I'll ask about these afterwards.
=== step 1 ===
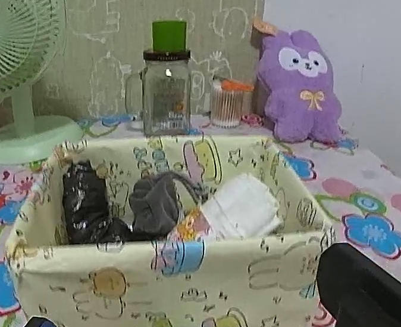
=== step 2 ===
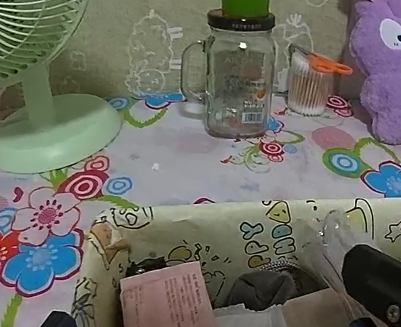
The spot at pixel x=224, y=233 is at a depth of 17.5 cm.
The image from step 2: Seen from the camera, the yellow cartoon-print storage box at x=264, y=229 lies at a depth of 17.7 cm.
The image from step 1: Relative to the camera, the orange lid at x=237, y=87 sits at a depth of 59.2 cm.
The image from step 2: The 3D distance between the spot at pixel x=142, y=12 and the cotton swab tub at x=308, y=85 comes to 24.3 cm.
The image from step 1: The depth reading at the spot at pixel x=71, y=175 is 29.8 cm.
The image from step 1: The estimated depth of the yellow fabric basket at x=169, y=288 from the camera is 19.7 cm.
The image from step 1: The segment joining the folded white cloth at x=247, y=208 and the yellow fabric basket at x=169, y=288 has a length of 11.0 cm.
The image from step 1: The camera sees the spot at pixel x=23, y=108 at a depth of 53.7 cm.
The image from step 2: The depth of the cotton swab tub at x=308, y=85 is 45.9 cm.
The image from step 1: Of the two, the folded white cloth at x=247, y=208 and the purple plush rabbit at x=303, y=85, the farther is the purple plush rabbit.
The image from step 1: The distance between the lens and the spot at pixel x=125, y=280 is 18.9 cm.
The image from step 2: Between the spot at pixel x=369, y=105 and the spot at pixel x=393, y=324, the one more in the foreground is the spot at pixel x=393, y=324.
